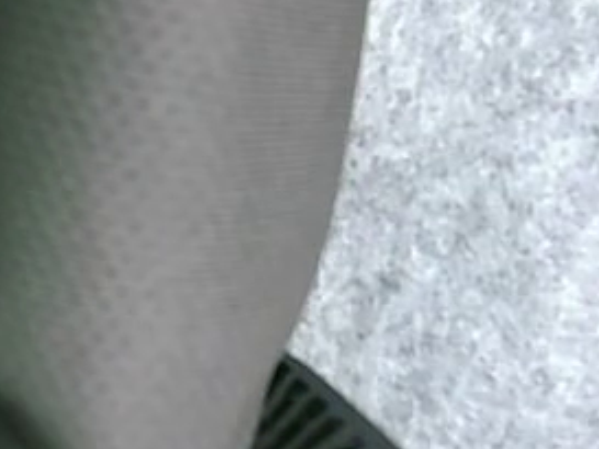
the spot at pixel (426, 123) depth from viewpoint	13.8 centimetres
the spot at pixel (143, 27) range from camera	7.3 centimetres
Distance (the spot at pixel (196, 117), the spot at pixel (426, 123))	6.6 centimetres
